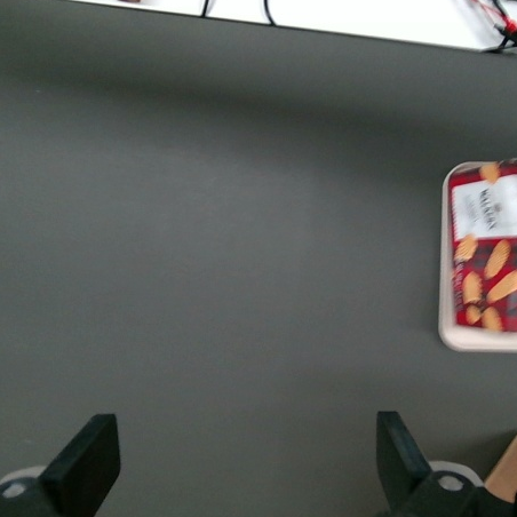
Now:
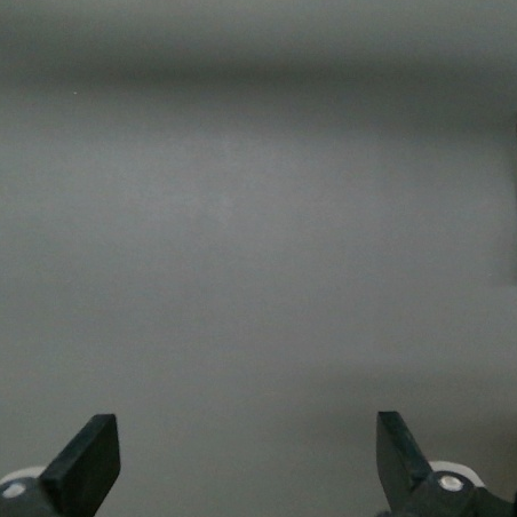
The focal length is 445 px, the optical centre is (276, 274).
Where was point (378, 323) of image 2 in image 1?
[290, 347]
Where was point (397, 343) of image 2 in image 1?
[305, 369]
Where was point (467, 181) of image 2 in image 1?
[391, 226]
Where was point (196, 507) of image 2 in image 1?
hidden
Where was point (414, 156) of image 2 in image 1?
[345, 196]
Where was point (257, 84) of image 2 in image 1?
[209, 107]
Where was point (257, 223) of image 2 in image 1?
[191, 238]
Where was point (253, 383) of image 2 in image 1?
[166, 387]
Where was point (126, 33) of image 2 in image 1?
[93, 42]
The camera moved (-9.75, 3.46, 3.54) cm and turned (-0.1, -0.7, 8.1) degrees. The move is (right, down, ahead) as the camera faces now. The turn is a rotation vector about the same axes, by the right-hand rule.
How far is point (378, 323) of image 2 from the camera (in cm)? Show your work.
Same point in image 1: (290, 347)
Lens distortion: small
Corrected for the turn = (290, 347) rotated by (0.1, 0.7, -8.1) degrees = (306, 343)
Disparity in x = 306 - 378 = -72 px
Pixels from centre = 306 - 276 = 30 px
Depth = (focal length · move right - pixels from centre · move ahead) / disparity = (445 · (-9.75) - 30 · 3.54) / (-72) = (-4338.75 - 106.2) / (-72) = -4444.95 / (-72) = 61.7 cm
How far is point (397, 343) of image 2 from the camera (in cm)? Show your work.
Same point in image 1: (305, 369)
Lens distortion: small
Corrected for the turn = (305, 369) rotated by (0.1, 0.7, -8.1) degrees = (323, 363)
Disparity in x = 323 - 397 = -74 px
Pixels from centre = 323 - 276 = 47 px
Depth = (focal length · move right - pixels from centre · move ahead) / disparity = (445 · (-9.75) - 47 · 3.54) / (-74) = (-4338.75 - 166.38) / (-74) = -4505.13 / (-74) = 60.9 cm
